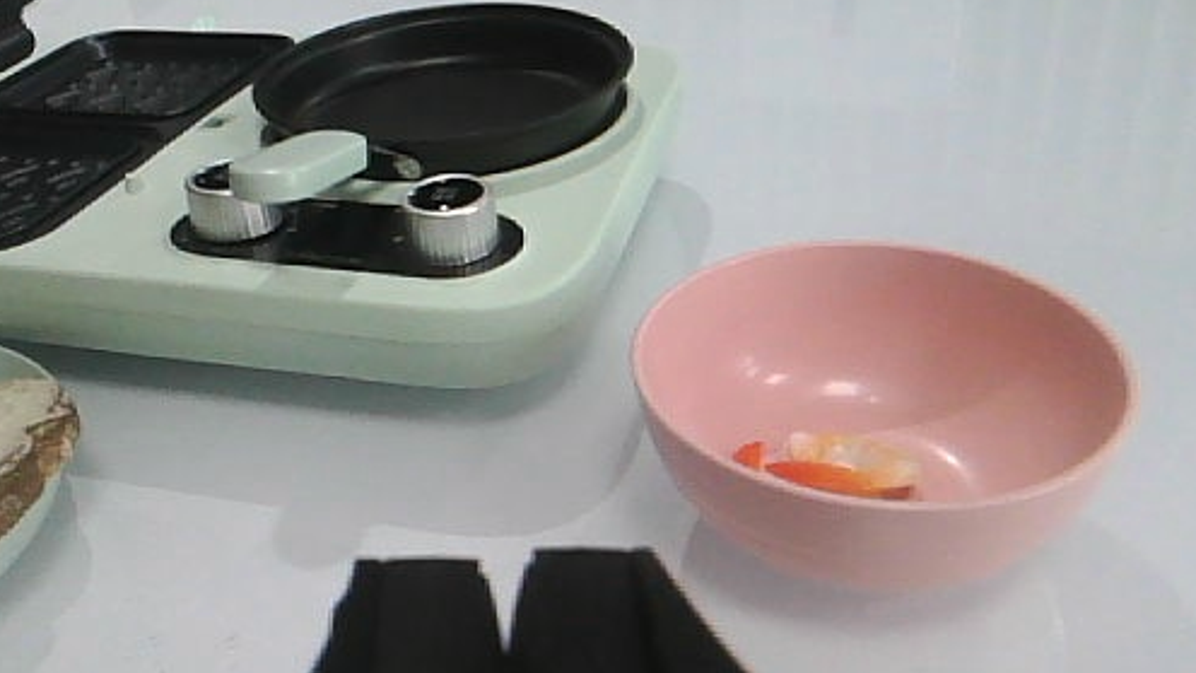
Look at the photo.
Q: Judging by the image, how wide do you think the bowl is? (Unit: cm) Leave out the unit.
A: 12.0
